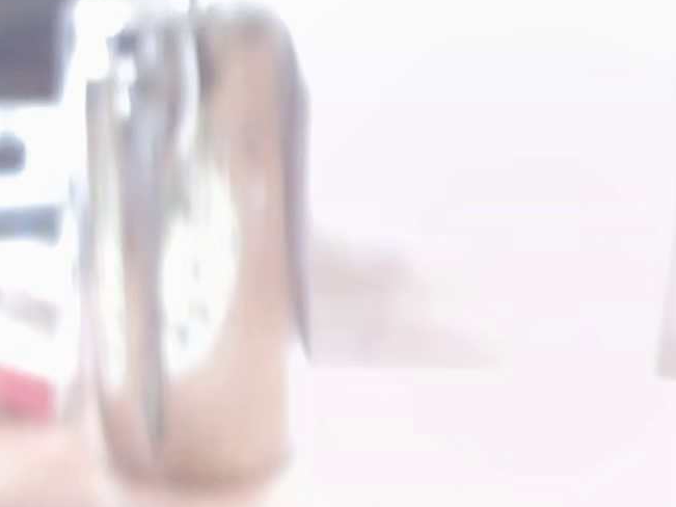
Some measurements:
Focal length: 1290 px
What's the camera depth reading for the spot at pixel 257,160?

About 0.459 m

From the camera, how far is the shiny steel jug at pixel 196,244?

About 0.460 m

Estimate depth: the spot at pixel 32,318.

About 0.560 m

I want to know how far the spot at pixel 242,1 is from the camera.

About 0.445 m

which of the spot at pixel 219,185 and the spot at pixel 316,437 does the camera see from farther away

The spot at pixel 316,437

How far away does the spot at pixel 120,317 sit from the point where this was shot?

About 0.474 m

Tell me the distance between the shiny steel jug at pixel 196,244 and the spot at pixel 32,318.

About 0.137 m

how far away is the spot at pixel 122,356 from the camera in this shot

About 0.479 m

